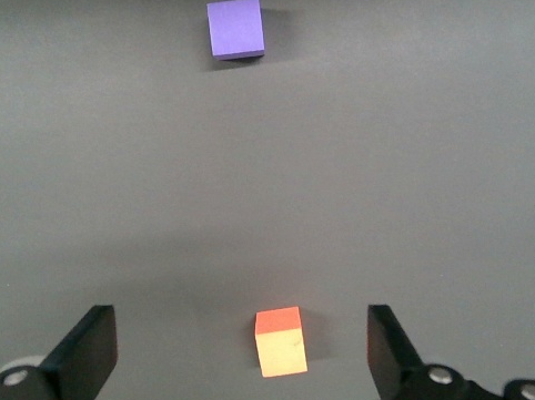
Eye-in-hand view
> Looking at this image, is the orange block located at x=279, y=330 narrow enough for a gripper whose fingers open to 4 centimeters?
no
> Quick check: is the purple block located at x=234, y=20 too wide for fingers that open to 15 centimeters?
no
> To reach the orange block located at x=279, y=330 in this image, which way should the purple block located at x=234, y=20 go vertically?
down
